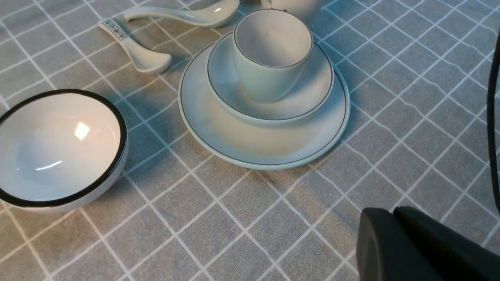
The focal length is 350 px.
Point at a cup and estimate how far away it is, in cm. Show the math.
Pixel: (273, 42)
Edge pixels: (233, 40), (302, 70)
Apparent size = √((302 − 233)² + (70 − 40)²) = 75 px
Real size ≈ 6.8 cm
Distance from the camera = focal length × real size ÷ apparent size = 350 × 6.8 ÷ 75 = 31.7 cm
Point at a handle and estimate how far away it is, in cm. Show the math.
Pixel: (138, 12)
Edge pixels: (123, 14), (178, 11)
Apparent size = √((178 − 123)² + (14 − 11)²) = 55 px
Real size ≈ 6.8 cm
Distance from the camera = focal length × real size ÷ apparent size = 350 × 6.8 ÷ 55 = 43.3 cm
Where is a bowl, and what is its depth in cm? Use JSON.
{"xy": [65, 143], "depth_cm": 32.4}
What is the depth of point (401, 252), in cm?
8.9
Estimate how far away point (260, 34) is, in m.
0.339
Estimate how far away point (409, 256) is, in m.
0.088
